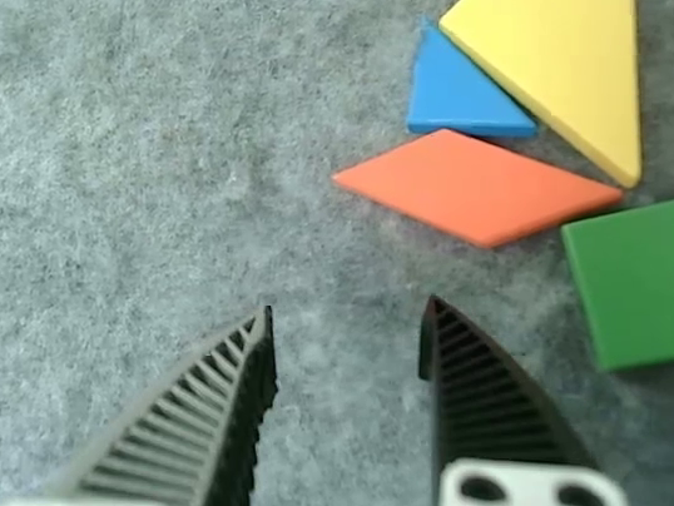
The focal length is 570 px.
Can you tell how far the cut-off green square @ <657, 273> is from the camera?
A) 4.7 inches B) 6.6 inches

A

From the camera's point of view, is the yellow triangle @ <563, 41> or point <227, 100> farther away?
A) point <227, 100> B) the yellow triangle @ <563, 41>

A

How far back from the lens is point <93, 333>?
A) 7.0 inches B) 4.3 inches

A

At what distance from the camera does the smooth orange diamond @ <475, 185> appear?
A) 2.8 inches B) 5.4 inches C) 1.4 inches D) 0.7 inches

B

